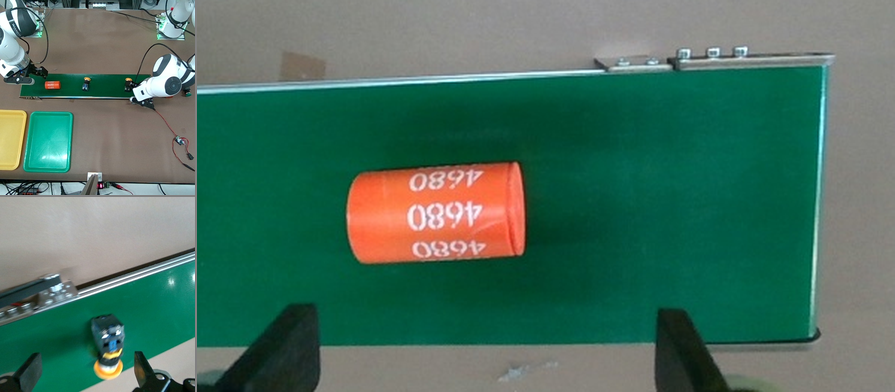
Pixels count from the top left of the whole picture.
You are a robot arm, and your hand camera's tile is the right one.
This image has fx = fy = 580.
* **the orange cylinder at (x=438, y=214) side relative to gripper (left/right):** left
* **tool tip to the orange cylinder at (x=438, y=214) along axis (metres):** 0.087
